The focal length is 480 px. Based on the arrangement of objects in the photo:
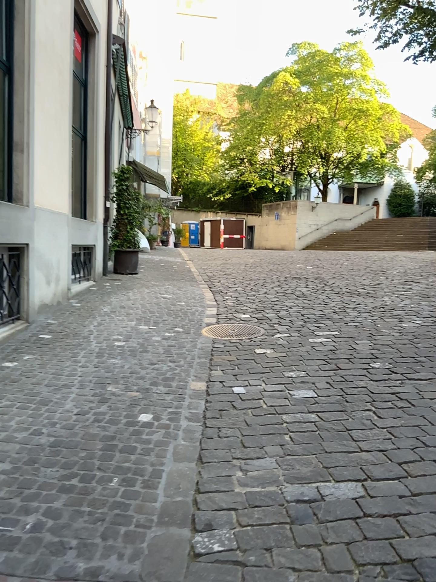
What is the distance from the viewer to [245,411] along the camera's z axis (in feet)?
10.5

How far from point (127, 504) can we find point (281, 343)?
2905 millimetres

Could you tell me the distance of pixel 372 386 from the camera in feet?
12.2

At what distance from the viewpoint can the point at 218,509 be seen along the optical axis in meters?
2.15

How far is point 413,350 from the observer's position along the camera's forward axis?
461cm

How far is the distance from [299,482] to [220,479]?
39cm

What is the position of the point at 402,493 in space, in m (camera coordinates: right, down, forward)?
(0.88, 0.99, 2.31)

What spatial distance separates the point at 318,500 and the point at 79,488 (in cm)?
111

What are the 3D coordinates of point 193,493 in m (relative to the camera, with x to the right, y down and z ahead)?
(-0.11, 0.98, 2.27)

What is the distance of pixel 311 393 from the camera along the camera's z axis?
357 cm

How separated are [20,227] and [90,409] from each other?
2248 mm

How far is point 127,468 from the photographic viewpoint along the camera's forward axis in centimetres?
245

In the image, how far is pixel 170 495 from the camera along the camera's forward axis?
7.35ft

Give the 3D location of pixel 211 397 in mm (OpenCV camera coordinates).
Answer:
(-42, 799, 3418)

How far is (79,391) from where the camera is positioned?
346 centimetres

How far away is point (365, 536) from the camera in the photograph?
6.57 ft

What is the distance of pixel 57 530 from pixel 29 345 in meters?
2.76
